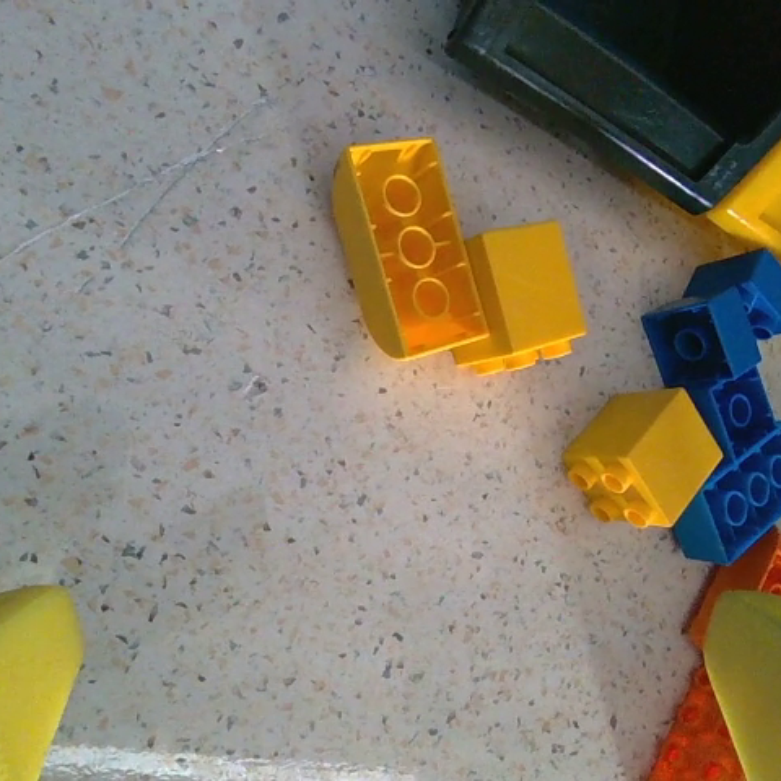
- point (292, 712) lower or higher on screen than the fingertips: lower
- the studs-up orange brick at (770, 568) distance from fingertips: 21.9 centimeters
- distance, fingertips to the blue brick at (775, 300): 23.2 centimeters
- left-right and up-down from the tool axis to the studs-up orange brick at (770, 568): right by 14.9 centimeters; down by 10.2 centimeters
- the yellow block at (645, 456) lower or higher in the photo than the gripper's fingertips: higher
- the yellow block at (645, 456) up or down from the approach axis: down
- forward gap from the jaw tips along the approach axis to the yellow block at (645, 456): 11.2 centimeters
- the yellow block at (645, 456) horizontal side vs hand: right
